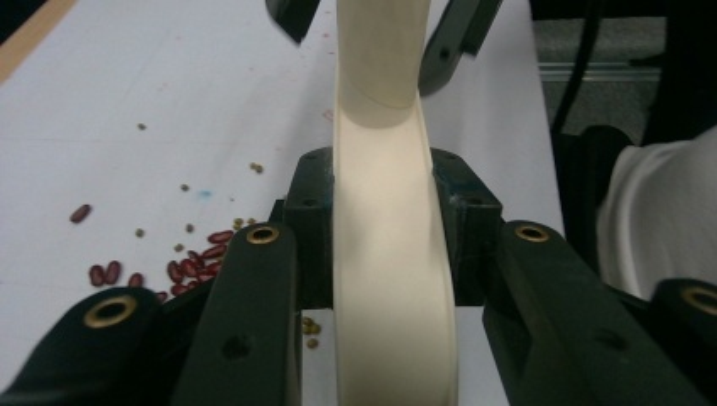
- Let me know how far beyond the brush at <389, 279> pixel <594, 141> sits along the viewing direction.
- 24.9 centimetres
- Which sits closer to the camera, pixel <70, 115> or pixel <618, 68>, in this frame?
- pixel <70, 115>
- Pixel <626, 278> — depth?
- 24.5 centimetres
